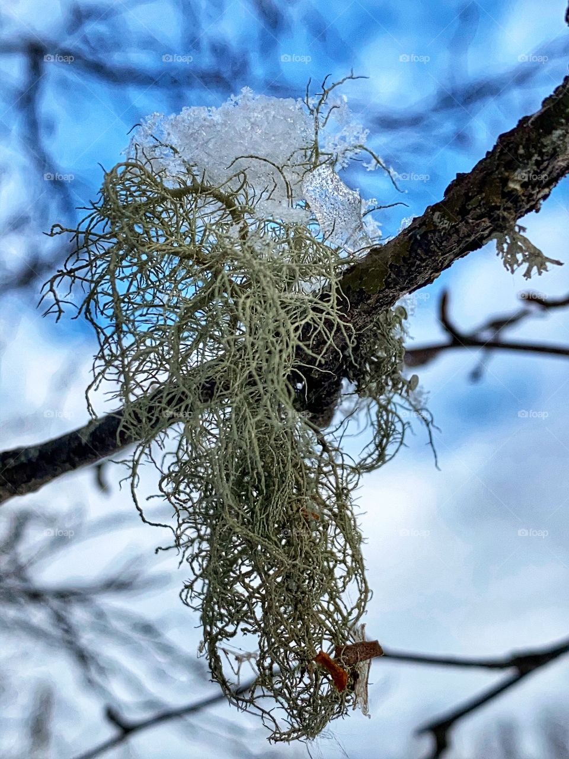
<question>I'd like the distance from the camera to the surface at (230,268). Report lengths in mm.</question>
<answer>157 mm</answer>
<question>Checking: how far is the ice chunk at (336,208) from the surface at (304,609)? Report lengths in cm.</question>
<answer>6.9 cm</answer>
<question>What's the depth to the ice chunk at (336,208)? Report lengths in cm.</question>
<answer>17.9 cm</answer>
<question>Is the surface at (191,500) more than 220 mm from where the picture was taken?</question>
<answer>no</answer>
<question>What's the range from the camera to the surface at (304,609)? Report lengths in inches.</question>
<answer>6.4 in</answer>
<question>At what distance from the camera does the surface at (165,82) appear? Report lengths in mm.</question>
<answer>229 mm</answer>
